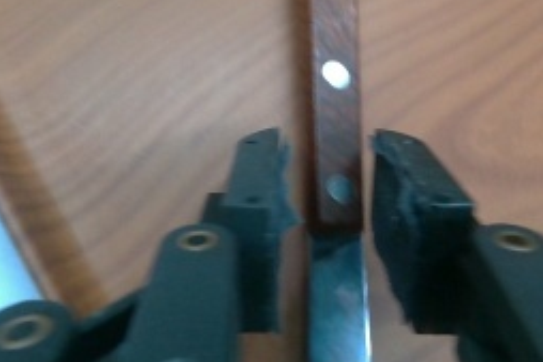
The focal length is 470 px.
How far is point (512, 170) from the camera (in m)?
0.132
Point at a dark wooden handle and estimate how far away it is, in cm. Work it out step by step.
Pixel: (334, 114)
Edges: (310, 69), (357, 67)
Size in the image = √((357 − 310)² + (69 − 67)²) = 47 px
Actual size ≈ 1.0 cm
Depth = focal length × actual size ÷ size in the image = 470 × 1.0 ÷ 47 = 10.0 cm
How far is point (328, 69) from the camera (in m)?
0.100
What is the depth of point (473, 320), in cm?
7.0
